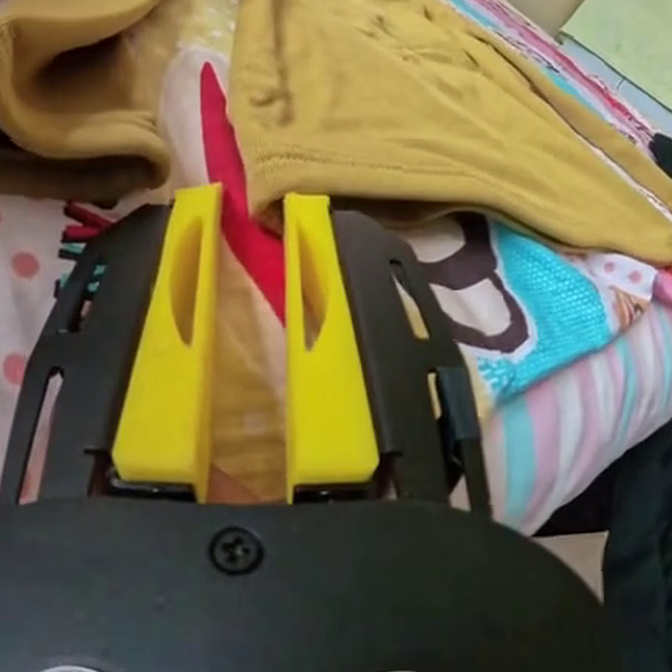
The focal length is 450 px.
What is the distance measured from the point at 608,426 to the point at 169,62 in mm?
338

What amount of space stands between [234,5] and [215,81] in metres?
0.150

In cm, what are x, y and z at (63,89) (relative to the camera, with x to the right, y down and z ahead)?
(-11.5, -10.0, 14.4)

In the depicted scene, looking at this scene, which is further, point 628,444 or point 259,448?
point 628,444

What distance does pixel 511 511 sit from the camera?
0.205m

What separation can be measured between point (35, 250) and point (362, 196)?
14.1 centimetres

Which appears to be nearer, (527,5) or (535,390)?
(535,390)

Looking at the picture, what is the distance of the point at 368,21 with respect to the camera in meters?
0.443

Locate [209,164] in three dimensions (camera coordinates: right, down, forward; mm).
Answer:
(-58, -78, 190)

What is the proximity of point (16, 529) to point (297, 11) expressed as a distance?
0.435 meters

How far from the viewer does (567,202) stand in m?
0.338

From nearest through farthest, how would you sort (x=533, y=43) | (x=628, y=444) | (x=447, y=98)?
(x=628, y=444)
(x=447, y=98)
(x=533, y=43)

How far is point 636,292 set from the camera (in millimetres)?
299

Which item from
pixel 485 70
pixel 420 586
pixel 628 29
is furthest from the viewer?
pixel 628 29

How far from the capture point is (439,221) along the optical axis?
24.2 centimetres

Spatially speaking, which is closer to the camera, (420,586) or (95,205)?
(420,586)

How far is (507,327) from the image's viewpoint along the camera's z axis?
0.704 feet

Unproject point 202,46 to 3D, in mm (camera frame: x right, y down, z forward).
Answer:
(-85, -188, 242)

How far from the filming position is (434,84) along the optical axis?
394mm

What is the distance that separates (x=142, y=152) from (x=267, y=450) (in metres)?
0.115

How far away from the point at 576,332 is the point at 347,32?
13.22 inches

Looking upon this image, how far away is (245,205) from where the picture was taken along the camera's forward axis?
0.185m

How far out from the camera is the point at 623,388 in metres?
0.256
